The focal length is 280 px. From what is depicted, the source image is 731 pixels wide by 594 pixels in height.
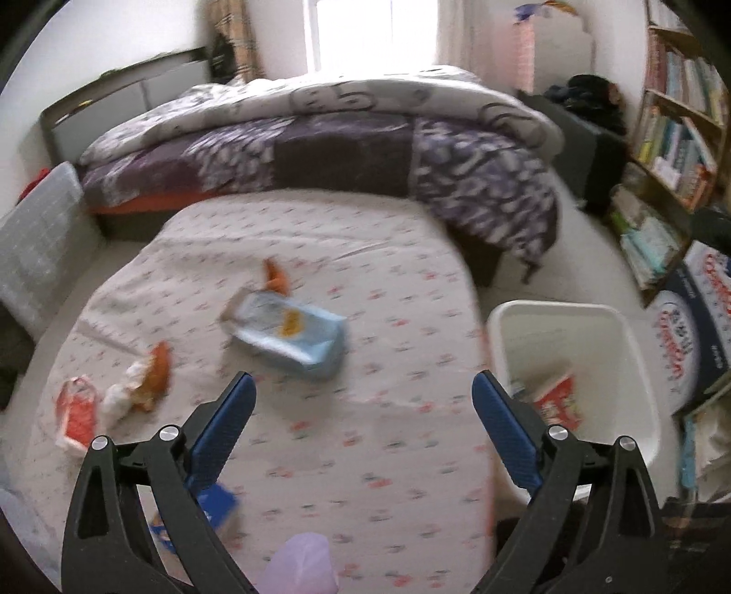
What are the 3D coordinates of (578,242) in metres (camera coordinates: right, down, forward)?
(0.760, -0.204, 0.783)

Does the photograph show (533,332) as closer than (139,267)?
Yes

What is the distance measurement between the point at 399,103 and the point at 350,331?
1.610 ft

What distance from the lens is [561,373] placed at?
1.176 ft

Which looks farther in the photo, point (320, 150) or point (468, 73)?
point (468, 73)

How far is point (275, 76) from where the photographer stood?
1926 mm

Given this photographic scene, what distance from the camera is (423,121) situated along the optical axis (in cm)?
46.3

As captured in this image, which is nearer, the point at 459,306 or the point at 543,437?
the point at 543,437

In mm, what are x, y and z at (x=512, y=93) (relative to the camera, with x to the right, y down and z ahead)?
(1183, -1658, 1581)

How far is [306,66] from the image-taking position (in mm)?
1840

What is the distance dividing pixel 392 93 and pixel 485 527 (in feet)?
2.254

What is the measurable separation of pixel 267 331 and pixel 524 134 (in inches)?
22.95

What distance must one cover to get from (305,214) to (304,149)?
0.526 ft

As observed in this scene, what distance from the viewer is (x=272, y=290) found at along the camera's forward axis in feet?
0.955

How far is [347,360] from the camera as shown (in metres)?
0.252

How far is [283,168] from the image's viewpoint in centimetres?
48.7

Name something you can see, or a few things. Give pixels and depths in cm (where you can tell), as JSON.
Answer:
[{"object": "floral cloth", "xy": [389, 255], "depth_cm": 33.6}, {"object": "light blue bag", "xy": [292, 338], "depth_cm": 23.9}, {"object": "red-and-white packet", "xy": [77, 411]}, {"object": "orange scrap", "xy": [276, 276], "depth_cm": 30.7}, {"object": "crumpled white-and-orange wrapper", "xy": [141, 384], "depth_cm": 21.3}]

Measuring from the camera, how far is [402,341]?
26.1cm
